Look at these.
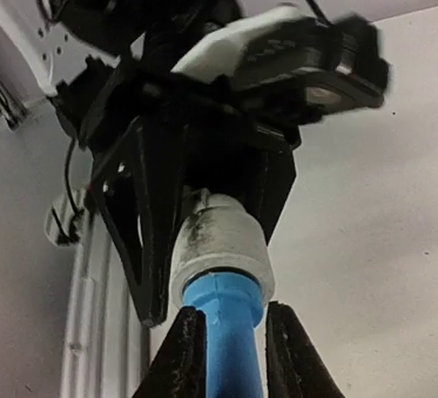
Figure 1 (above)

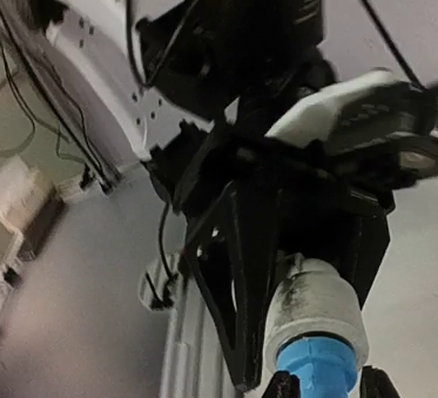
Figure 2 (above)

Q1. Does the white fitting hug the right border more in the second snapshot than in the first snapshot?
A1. yes

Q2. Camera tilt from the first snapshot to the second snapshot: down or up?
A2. up

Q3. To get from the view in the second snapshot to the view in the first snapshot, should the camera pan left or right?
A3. right

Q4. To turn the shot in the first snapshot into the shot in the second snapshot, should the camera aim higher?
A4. yes

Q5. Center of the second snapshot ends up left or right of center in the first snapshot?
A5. left

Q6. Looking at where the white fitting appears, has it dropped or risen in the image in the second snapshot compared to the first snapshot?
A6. dropped

